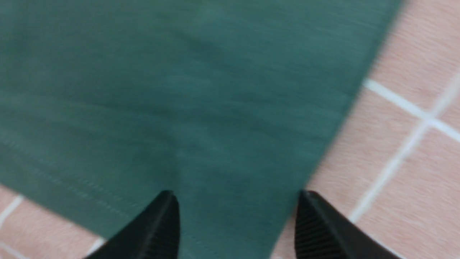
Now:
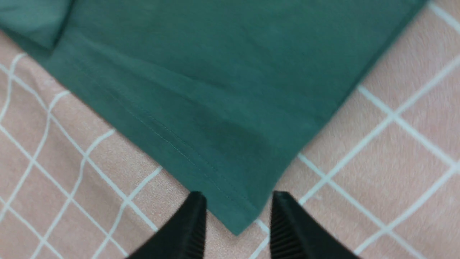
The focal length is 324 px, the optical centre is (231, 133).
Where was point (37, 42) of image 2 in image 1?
out of view
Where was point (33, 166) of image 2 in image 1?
out of view
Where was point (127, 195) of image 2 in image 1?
out of view
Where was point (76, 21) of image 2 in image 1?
out of view
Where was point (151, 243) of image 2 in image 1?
on the gripper
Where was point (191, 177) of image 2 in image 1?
hidden
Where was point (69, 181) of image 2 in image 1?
out of view
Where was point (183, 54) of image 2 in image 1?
[92, 73]
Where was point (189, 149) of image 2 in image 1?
[135, 207]
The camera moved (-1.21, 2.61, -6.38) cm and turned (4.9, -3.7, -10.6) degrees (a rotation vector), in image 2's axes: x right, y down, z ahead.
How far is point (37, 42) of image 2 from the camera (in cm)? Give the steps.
Same point in image 1: out of view, so can't triangulate
Depth by eye ≈ 21.4 cm
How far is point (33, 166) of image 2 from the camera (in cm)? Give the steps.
Same point in image 1: out of view, so can't triangulate
Depth by eye ≈ 24.0 cm
